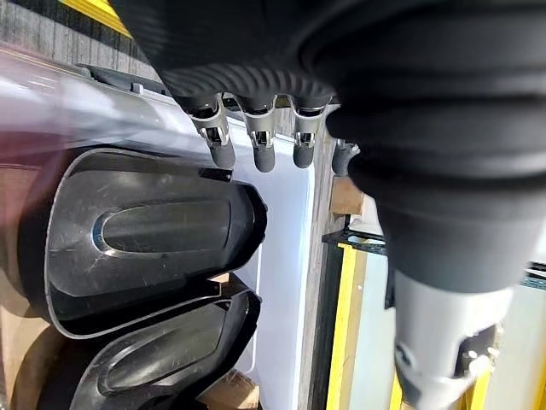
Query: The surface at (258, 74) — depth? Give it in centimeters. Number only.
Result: 7.7
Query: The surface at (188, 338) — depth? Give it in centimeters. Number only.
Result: 35.0
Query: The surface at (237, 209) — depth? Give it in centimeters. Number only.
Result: 42.0
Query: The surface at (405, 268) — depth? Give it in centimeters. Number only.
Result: 6.3
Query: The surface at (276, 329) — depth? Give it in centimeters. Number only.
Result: 50.0
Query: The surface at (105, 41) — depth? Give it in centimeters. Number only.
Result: 47.3
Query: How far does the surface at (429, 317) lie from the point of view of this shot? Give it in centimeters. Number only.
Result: 6.2
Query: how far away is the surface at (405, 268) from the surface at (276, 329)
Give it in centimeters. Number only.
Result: 47.9
